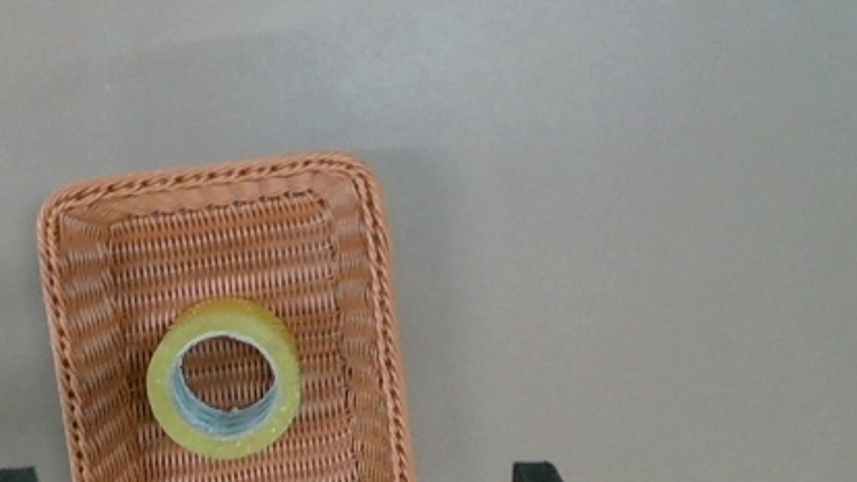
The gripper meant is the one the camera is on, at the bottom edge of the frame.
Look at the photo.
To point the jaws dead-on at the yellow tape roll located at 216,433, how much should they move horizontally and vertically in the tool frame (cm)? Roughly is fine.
left 7 centimeters, down 17 centimeters
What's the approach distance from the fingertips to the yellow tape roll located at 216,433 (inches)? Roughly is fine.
approx. 16 inches
